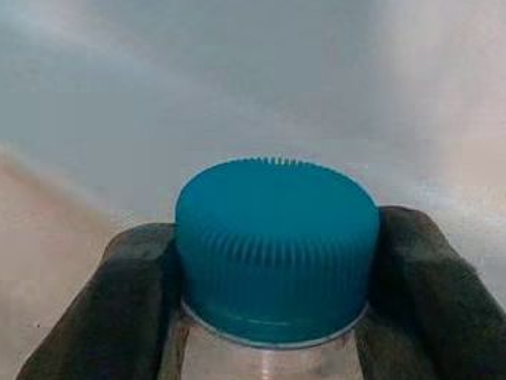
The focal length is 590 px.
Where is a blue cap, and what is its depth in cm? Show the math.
Pixel: (275, 235)
Edge pixels: (179, 253), (373, 253)
Size in the image = 373 - 179 = 194 px
Physical size ≈ 2.6 cm
Distance = focal length · physical size / size in the image = 590 · 2.6 / 194 = 7.9 cm
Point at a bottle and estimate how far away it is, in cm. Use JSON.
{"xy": [304, 261], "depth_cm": 7.5}
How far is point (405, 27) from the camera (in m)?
0.150
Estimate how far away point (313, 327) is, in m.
0.080
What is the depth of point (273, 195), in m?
0.086
